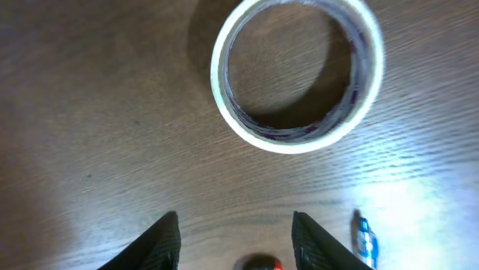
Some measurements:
<question>If the gripper must move toward the blue pen at pixel (365, 240), should it shift right or left in this view?</question>
<answer>right</answer>
<question>With y measured upward from the image's bottom edge, is the y of the white tape roll at pixel (297, 75) less than the y of the blue pen at pixel (365, 240)?</question>
<answer>no</answer>
<question>After rotating the image 180 degrees, would the white tape roll at pixel (297, 75) be shown higher than the blue pen at pixel (365, 240)?</question>
<answer>no</answer>
